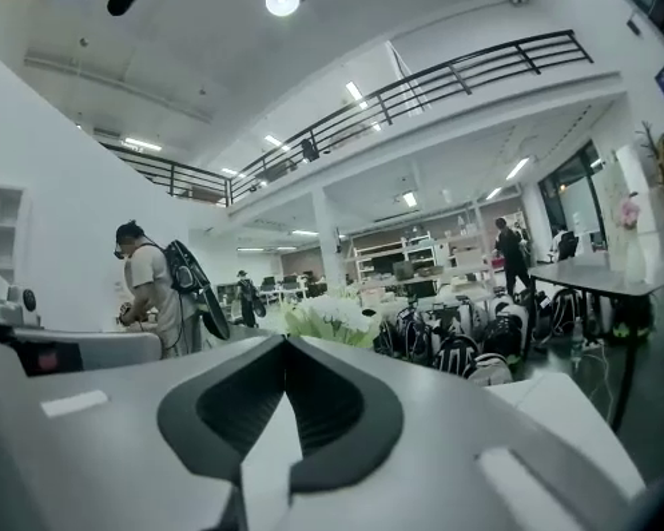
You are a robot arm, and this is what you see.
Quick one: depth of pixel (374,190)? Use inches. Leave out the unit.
149.9
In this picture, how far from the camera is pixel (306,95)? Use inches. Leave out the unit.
163.0
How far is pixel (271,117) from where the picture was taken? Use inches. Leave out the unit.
181.1
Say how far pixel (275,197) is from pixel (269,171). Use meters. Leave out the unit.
0.848
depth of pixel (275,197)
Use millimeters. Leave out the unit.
3433
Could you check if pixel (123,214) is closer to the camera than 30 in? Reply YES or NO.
NO
